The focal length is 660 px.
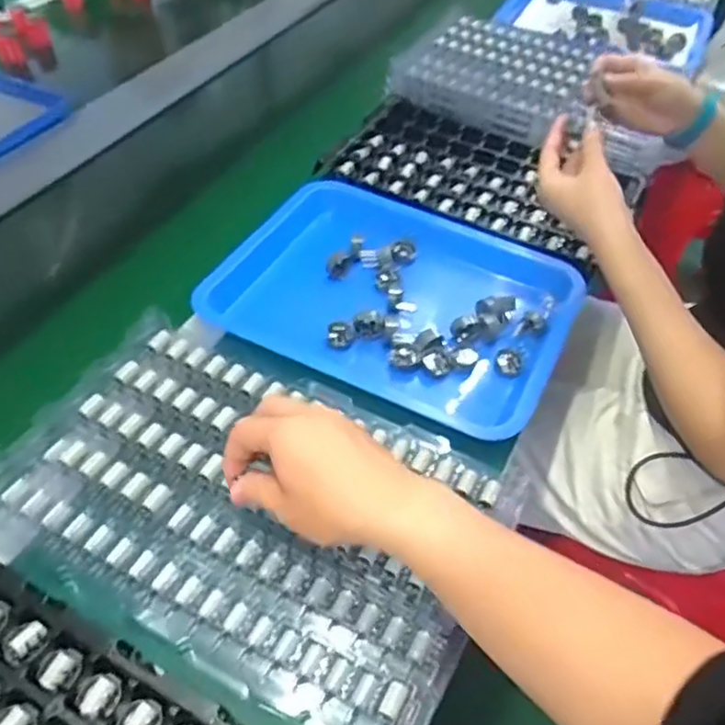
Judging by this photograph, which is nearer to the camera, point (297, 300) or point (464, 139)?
point (297, 300)

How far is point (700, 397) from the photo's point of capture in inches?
21.37

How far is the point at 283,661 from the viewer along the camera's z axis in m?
0.421

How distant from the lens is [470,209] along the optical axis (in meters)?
0.765

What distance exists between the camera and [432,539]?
394 millimetres

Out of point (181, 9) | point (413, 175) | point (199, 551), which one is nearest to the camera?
point (199, 551)

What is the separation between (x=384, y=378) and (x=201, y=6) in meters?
1.577

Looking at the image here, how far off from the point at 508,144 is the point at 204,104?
113.2 cm

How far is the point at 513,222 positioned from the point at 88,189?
46.76 inches

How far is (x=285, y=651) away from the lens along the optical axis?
1.394ft

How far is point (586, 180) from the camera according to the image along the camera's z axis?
0.607 meters

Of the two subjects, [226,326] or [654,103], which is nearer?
[226,326]

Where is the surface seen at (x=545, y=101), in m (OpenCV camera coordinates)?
(0.243, -0.345, 0.893)

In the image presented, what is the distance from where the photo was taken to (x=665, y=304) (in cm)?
57.8

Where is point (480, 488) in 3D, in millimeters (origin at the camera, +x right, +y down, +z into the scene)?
(92, 98, 506)

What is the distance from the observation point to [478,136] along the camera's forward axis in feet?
2.868

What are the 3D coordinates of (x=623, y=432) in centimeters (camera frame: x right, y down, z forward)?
(29.9, 8.0, 74.6)

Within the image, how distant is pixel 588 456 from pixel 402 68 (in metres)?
0.600

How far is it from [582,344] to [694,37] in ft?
2.067

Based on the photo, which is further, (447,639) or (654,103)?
(654,103)

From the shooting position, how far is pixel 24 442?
507 millimetres

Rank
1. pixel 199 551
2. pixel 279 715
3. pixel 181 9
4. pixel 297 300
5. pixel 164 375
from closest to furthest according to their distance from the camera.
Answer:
pixel 279 715, pixel 199 551, pixel 164 375, pixel 297 300, pixel 181 9

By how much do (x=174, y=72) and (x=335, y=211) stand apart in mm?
1235
